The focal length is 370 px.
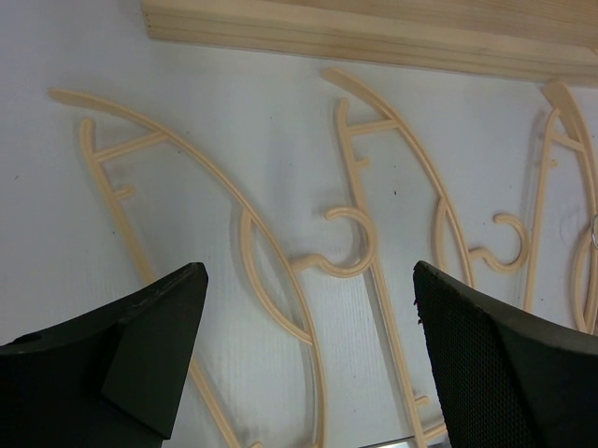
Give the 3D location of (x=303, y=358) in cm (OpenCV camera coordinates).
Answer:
(0.0, 12.2, 33.2)

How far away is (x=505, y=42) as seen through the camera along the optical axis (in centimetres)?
35.5

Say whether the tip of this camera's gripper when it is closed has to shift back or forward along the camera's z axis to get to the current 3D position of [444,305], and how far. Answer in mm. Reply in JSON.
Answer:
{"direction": "back", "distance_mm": 35}

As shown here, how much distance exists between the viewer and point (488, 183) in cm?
39.8

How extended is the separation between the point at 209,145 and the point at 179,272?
21.3cm

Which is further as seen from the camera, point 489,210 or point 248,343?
point 489,210

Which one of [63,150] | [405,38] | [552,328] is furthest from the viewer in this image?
[405,38]

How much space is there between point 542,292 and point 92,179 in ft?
1.55

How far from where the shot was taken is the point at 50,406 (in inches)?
2.50

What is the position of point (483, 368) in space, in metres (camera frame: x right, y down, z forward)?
(0.044, 0.035, 0.088)

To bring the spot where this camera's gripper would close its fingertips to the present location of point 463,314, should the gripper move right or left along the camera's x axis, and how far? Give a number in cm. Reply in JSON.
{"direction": "right", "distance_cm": 4.3}

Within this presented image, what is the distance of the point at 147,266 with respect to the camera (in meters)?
0.30

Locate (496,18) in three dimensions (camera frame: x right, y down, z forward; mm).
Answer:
(220, -235, 411)

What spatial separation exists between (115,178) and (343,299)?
0.744 ft

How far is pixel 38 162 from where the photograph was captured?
0.944 feet

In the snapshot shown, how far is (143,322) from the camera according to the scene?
95 millimetres

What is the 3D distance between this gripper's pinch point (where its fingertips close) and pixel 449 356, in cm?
6.2

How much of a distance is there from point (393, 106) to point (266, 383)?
294 millimetres

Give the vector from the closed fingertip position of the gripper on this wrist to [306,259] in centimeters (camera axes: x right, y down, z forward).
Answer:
(0.1, 1.2, 18.3)

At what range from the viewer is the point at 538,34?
0.42 m

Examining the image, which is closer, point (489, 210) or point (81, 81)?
point (81, 81)

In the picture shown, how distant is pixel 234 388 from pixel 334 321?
4.16 inches

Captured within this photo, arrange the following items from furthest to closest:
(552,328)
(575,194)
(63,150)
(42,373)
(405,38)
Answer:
(575,194) → (405,38) → (63,150) → (552,328) → (42,373)

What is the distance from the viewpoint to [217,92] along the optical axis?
0.33 metres

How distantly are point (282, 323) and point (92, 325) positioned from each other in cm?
24.7

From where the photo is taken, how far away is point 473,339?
9.3 cm

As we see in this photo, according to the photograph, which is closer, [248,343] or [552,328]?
[552,328]
